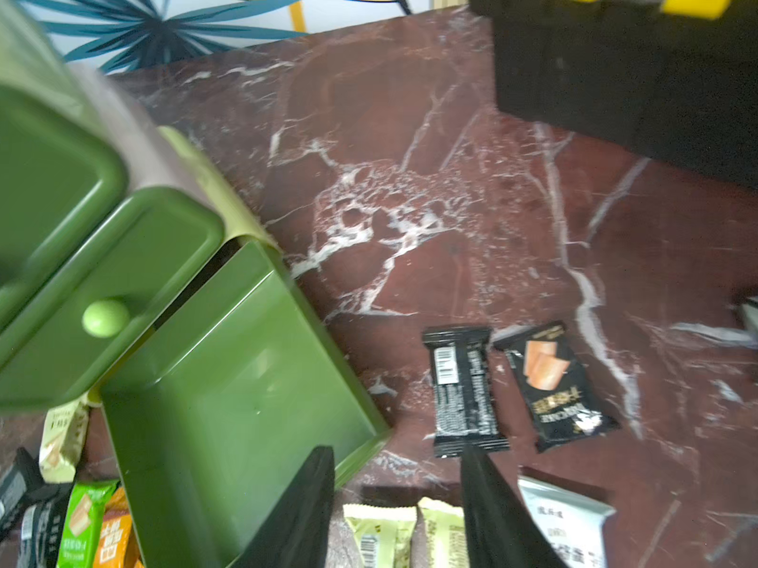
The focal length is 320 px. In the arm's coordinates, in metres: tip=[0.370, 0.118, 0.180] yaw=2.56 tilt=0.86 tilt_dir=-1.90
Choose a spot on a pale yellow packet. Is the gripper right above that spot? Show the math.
Pale yellow packet: at (382, 527)
Going straight down, the gripper lands at: (454, 431)
Gap right in the image ≈ -0.053 m
Gap up in the image ≈ -0.059 m
Image right, in the arm's axes = (cos(yaw), sin(yaw)) = (cos(2.56), sin(2.56)) = (-0.836, 0.549)
Image up, in the arm's axes = (-sin(yaw), cos(yaw)) = (-0.549, -0.836)
Move = gap right × image right + gap up × image up = -0.053 × (-0.836, 0.549) + (-0.059) × (-0.549, -0.836) = (0.077, 0.020) m
New position = tip + move = (0.370, 0.118) + (0.077, 0.020) = (0.447, 0.138) m
Length of the move = √(0.077² + 0.020²) = 0.080 m
Lined up (within 0.02 m)? 0.080 ≥ 0.02, so no
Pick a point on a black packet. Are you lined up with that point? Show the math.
Black packet: at (565, 412)
Going straight down, the gripper lands at: (454, 431)
Gap right in the image ≈ 0.075 m
Gap up in the image ≈ 0.012 m
Image right, in the arm's axes = (cos(yaw), sin(yaw)) = (cos(2.56), sin(2.56)) = (-0.836, 0.549)
Image up, in the arm's axes = (-sin(yaw), cos(yaw)) = (-0.549, -0.836)
Move = gap right × image right + gap up × image up = 0.075 × (-0.836, 0.549) + 0.012 × (-0.549, -0.836) = (-0.069, 0.031) m
New position = tip + move = (0.370, 0.118) + (-0.069, 0.031) = (0.301, 0.149) m
Length of the move = √((-0.069)² + 0.031²) = 0.076 m
Lined up (within 0.02 m)? 0.076 ≥ 0.02, so no
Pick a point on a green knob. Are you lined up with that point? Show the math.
Green knob: at (104, 320)
Going straight down, the gripper lands at: (454, 431)
Gap right in the image ≈ -0.225 m
Gap up in the image ≈ 0.065 m
Image right, in the arm's axes = (cos(yaw), sin(yaw)) = (cos(2.56), sin(2.56)) = (-0.836, 0.549)
Image up, in the arm's axes = (-sin(yaw), cos(yaw)) = (-0.549, -0.836)
Move = gap right × image right + gap up × image up = -0.225 × (-0.836, 0.549) + 0.065 × (-0.549, -0.836) = (0.152, -0.178) m
New position = tip + move = (0.370, 0.118) + (0.152, -0.178) = (0.522, -0.060) m
Length of the move = √(0.152² + (-0.178)²) = 0.234 m
Lined up (within 0.02 m)? 0.234 ≥ 0.02, so no
